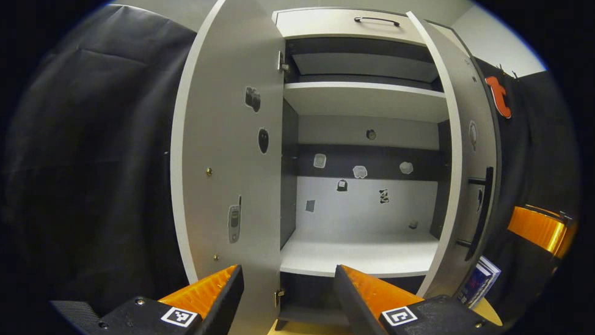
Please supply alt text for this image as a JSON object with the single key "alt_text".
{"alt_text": "Wide-angle view of an open two-door cabinet with stickers on its surfaces, with black and orange gripper fingers in the foreground."}

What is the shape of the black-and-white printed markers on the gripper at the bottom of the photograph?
The printed markers are square.

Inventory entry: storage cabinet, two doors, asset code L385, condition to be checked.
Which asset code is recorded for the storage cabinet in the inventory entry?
Asset code L385

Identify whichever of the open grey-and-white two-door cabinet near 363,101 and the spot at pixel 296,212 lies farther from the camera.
spot at pixel 296,212

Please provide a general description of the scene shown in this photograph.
A pale cabinet stands with both of its doors open, revealing a shelf and an interior with several small stickers on its back panel. Dark fabric hangs on either side of it. Two gripper fingers with orange and black parts extend into view from the bottom edge.

